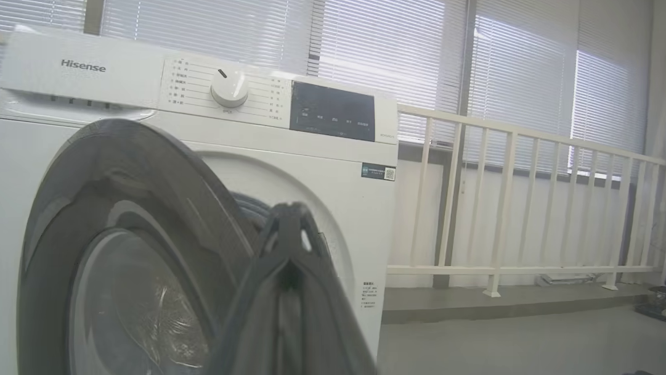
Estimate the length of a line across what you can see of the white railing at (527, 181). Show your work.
Real size ≈ 81.1 cm
Edge pixels: (510, 274), (537, 131)
Size in the image = √((537 − 510)² + (274 − 131)²) = 146 px
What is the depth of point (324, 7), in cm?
150.2
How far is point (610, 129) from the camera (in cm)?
196.3
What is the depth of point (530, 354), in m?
1.205
